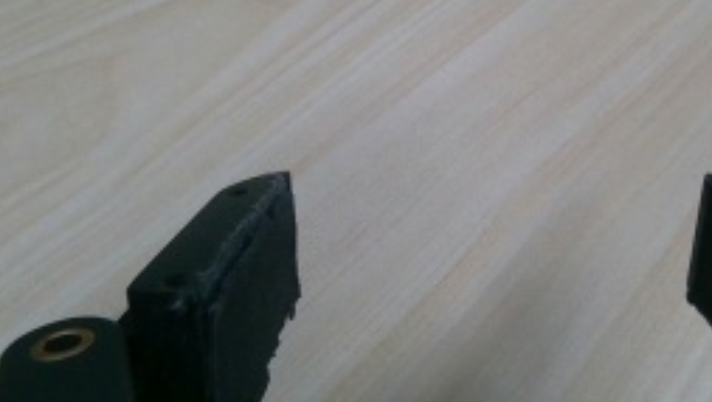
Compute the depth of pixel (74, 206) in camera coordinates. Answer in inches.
approx. 6.2 in
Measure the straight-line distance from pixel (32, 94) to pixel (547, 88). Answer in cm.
approx. 14.4 cm
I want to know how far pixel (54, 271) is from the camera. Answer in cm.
approx. 15.0 cm
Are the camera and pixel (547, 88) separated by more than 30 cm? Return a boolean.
false
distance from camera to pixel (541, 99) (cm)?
approx. 17.9 cm
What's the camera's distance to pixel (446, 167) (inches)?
approx. 6.5 in
